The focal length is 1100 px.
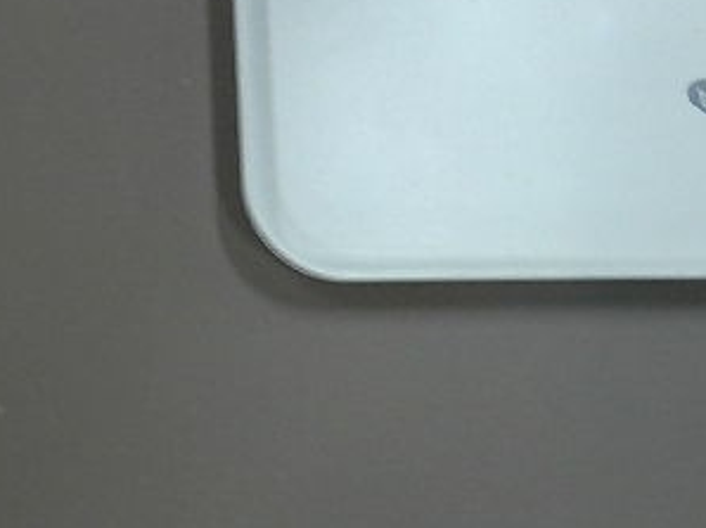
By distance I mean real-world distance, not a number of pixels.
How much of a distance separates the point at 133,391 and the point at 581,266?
6.70 inches

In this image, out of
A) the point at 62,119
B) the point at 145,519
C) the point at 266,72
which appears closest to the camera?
the point at 145,519

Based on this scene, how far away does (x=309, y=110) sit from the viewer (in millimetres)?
390

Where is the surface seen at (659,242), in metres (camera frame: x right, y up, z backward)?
(0.115, 0.008, -0.425)

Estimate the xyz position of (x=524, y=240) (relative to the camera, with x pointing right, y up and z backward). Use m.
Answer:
(0.062, 0.009, -0.406)

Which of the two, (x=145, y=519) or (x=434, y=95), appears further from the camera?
(x=434, y=95)

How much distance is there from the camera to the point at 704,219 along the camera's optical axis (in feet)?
1.430

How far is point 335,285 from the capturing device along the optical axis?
0.377 meters

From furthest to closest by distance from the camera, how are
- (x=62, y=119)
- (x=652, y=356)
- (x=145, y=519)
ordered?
(x=652, y=356), (x=62, y=119), (x=145, y=519)

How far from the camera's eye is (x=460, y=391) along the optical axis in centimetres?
38.2

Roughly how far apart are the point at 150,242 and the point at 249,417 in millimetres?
66

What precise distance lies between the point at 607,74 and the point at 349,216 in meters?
0.129

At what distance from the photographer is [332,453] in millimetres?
361

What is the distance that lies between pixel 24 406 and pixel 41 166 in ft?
0.255

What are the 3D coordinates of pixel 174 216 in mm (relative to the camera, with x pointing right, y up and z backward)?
(-59, 16, -363)

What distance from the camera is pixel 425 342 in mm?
382

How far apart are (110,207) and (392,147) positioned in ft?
0.343

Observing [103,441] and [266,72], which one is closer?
[103,441]

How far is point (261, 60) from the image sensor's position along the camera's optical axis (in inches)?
15.23

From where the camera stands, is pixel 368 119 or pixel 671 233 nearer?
pixel 368 119

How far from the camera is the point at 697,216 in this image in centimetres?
43.5

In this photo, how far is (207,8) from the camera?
15.24 inches

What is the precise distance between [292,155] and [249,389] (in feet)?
0.275
